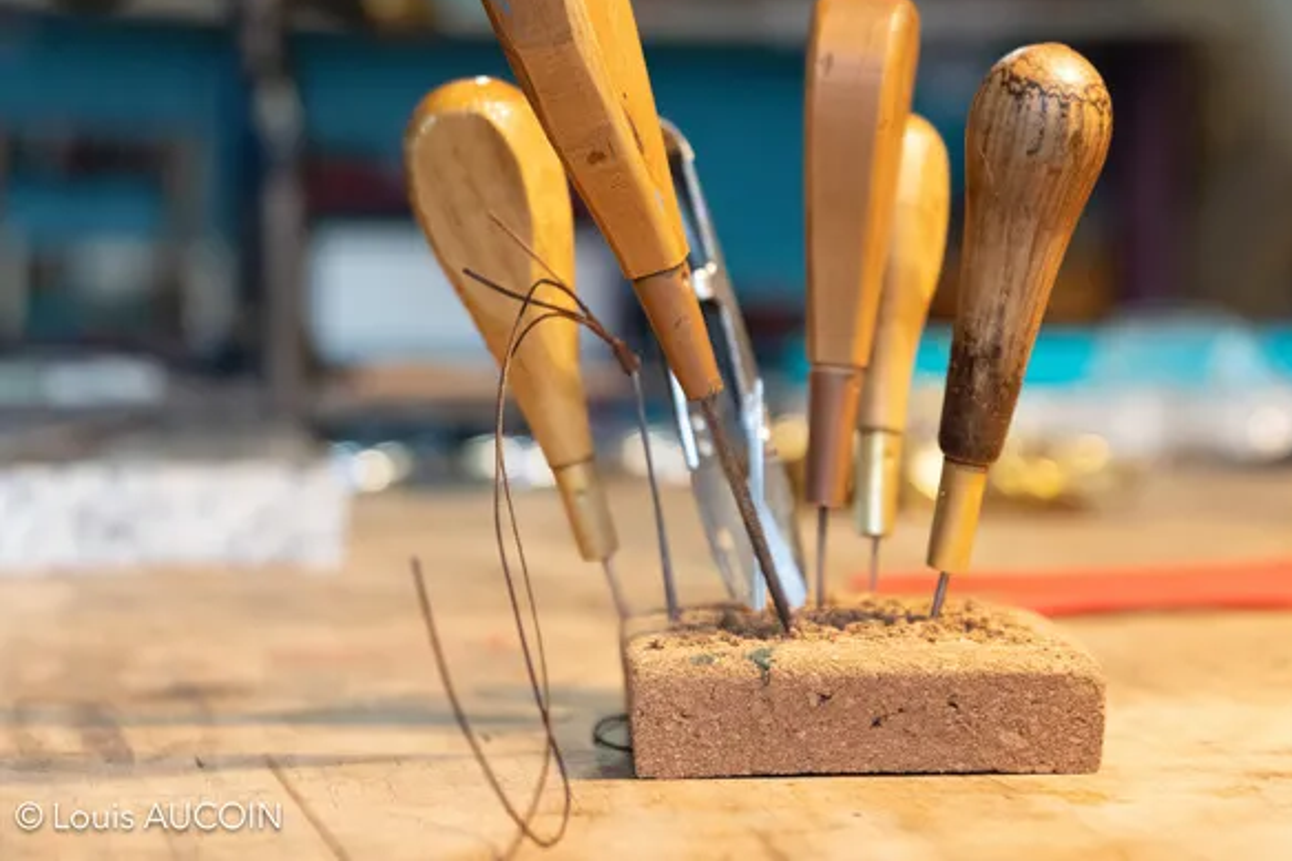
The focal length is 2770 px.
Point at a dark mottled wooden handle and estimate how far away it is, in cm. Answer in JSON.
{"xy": [1016, 231], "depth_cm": 55.8}
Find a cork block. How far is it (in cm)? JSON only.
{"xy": [863, 693], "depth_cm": 55.3}
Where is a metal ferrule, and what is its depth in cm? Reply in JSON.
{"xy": [877, 481], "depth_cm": 61.6}
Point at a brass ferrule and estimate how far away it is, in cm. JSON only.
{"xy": [832, 432], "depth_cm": 59.8}
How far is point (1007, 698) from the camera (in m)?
0.56
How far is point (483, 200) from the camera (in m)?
0.59
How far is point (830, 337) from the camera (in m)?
0.59
